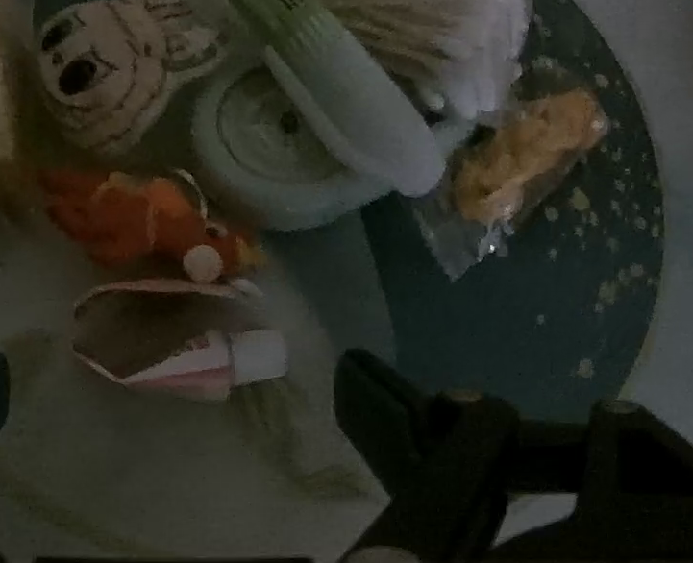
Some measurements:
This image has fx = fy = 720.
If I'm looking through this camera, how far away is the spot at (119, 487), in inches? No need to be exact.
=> 6 in
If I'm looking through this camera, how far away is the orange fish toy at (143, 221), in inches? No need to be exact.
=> 6 in
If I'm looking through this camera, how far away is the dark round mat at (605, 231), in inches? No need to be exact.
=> 8 in
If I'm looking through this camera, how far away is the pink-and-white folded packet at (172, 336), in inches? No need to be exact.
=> 6 in
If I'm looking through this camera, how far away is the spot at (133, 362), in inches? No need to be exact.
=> 6 in
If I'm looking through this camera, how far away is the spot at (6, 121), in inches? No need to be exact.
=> 6 in
